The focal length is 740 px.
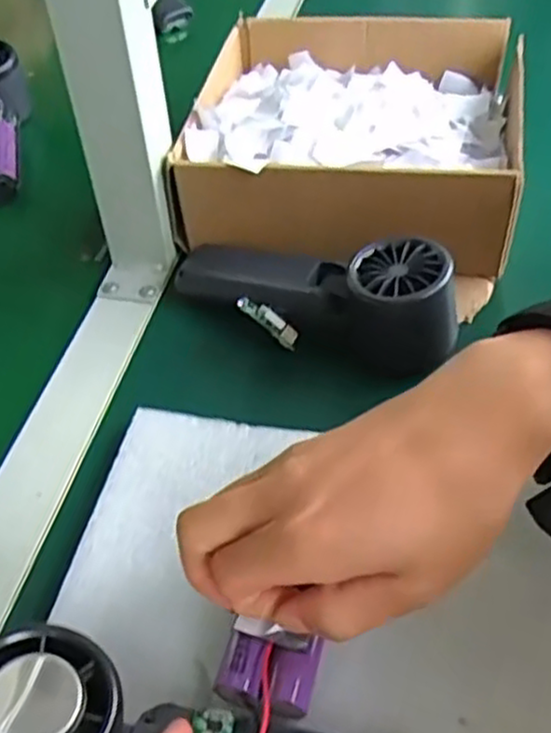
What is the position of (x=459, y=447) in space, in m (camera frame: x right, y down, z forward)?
(0.061, 0.027, 0.245)

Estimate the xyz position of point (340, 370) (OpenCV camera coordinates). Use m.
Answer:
(0.036, 0.002, 0.409)

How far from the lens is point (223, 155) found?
44.7 cm

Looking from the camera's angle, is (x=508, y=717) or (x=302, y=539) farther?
(x=508, y=717)

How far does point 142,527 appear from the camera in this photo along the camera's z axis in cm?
33.2

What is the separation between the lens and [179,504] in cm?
34.0

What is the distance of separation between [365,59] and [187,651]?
0.45m

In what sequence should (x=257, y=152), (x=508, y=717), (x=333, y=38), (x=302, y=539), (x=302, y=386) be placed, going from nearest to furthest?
1. (x=302, y=539)
2. (x=508, y=717)
3. (x=302, y=386)
4. (x=257, y=152)
5. (x=333, y=38)

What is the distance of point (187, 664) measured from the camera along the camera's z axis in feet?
0.96

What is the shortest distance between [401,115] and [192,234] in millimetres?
154

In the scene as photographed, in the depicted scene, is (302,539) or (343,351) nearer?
(302,539)

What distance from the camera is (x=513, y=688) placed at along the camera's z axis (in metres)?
0.28

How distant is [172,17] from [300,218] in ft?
1.38

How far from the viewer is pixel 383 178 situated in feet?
1.36

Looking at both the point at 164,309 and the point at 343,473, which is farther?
the point at 164,309

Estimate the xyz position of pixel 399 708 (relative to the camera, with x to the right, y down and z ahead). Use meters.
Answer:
(0.047, 0.129, 0.276)

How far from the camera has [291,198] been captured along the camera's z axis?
0.43 meters

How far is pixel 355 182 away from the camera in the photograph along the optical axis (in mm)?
420

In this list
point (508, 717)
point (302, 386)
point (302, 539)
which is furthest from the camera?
point (302, 386)

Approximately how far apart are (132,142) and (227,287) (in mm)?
97

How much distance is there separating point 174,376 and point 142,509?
0.12 metres

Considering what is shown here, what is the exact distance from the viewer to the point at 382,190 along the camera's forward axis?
42.2 cm

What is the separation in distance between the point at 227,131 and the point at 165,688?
0.32m
